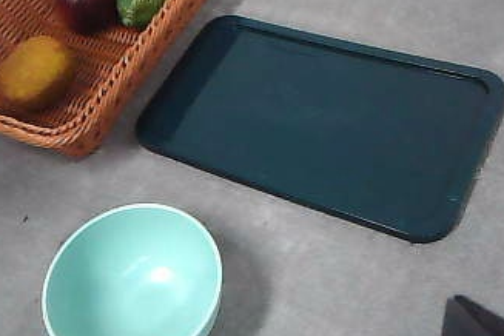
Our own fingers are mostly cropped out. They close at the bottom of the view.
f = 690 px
right of the claw: the bowl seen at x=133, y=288? (Y/N) Answer: N
Could you work out how far sideways the hand must move to line up with the dark tray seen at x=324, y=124? Use a full sentence. Answer: Seen from the wrist camera, the dark tray is offset from the fingertips by 10.9 cm to the right.
Forward gap along the approach axis between gripper tips and the dark tray? Use a full sentence. Answer: Looking down the gripper's axis, the fingertips are behind the dark tray by 42.2 cm.
